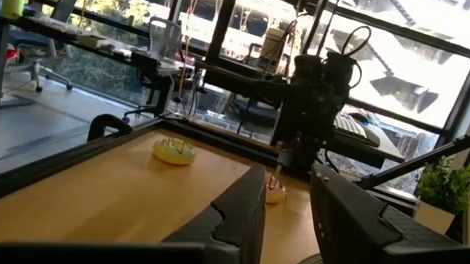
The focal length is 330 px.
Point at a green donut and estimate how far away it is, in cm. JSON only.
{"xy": [174, 151], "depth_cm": 63.1}
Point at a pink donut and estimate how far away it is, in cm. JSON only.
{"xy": [275, 193], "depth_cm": 63.2}
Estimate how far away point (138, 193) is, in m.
0.492
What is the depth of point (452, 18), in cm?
326.4
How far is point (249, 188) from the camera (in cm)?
8.2
